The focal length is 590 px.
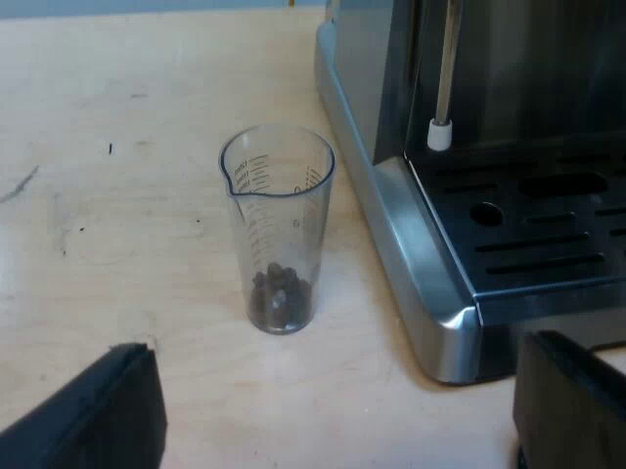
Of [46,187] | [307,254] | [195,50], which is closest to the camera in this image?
[307,254]

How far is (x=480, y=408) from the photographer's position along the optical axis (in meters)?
0.311

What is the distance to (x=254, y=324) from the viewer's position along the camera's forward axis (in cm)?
33.7

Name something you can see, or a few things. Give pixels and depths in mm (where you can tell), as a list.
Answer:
- table [117, 245]: 376 mm
- measuring glass [276, 234]
- espresso machine [430, 293]: 295 mm

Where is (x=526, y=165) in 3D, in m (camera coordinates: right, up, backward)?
(0.125, 0.051, -0.363)

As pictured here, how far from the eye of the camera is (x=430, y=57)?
12.45 inches

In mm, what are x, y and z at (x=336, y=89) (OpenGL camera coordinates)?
(11, 114, -423)

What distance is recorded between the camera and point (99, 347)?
32.5cm

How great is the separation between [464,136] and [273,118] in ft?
0.569

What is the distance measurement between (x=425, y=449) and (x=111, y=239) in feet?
0.750

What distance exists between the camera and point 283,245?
0.275 m

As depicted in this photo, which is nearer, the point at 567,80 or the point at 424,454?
the point at 424,454

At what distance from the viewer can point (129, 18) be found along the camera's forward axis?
0.573 metres

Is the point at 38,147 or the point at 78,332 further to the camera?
the point at 38,147

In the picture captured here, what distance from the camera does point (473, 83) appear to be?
334 mm

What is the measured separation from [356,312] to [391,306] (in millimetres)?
22

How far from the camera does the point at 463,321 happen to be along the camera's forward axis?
0.928 feet

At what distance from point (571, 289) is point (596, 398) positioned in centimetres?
22.6
